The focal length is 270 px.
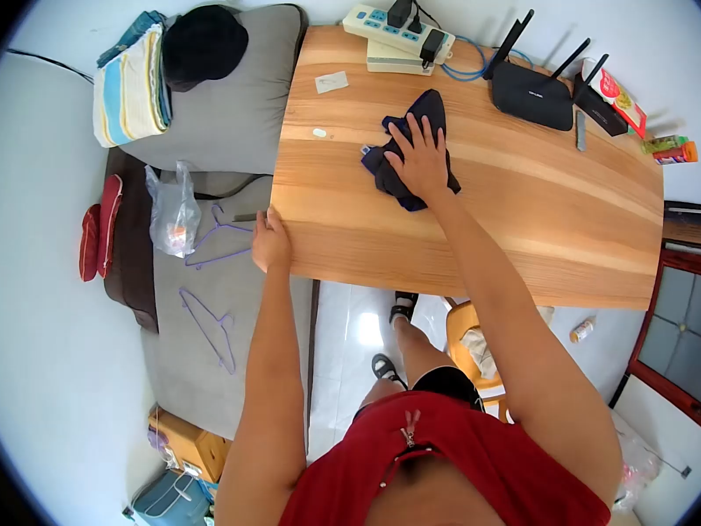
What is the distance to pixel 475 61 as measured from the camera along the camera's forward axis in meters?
0.435

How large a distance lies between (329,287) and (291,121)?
90.7 cm

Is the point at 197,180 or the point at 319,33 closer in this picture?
the point at 319,33

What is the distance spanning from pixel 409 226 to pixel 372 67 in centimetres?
34.4

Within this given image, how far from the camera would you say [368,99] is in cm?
47.9

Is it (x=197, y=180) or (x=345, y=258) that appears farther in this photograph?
(x=197, y=180)

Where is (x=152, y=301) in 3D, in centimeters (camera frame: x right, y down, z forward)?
(-95.2, 19.9, 102.7)

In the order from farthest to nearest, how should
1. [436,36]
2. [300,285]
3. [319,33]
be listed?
[300,285], [319,33], [436,36]

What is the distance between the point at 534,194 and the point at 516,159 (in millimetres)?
85

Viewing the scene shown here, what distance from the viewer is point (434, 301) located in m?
1.241

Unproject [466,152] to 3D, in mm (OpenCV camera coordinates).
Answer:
(231, -220, 471)

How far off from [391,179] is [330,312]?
3.099 feet

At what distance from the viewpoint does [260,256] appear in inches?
20.89

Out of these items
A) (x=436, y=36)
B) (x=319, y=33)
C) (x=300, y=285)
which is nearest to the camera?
(x=436, y=36)

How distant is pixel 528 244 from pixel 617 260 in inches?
11.47

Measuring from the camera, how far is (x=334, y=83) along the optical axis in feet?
1.569

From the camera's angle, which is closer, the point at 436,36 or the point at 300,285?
the point at 436,36

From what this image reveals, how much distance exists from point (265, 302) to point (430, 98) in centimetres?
50.3

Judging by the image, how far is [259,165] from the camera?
72.3 centimetres

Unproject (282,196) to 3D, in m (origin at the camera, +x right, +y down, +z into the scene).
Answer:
(-0.141, -0.134, 0.529)

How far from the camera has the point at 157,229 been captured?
2.957ft

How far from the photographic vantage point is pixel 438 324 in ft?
4.207

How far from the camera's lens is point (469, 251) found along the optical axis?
36.3cm
